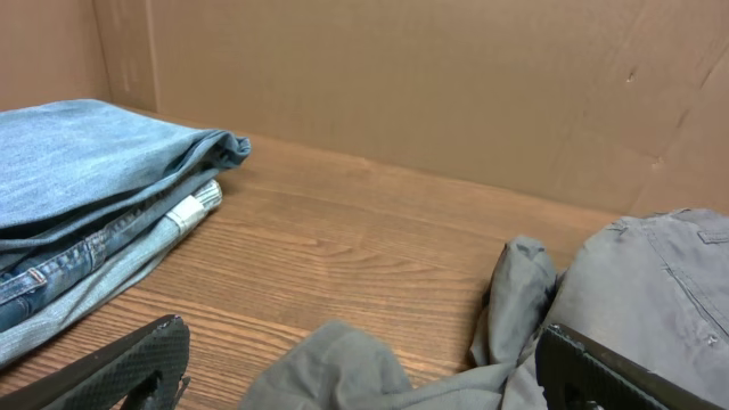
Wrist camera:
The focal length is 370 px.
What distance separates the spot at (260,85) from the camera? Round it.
Approx. 0.60 m.

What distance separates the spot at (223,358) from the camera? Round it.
Approx. 0.27 m.

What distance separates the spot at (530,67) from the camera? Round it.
Approx. 0.53 m.

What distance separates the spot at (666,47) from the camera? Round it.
Approx. 0.50 m.

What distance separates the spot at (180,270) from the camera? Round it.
Approx. 0.33 m.

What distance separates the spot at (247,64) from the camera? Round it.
Approx. 0.59 m.

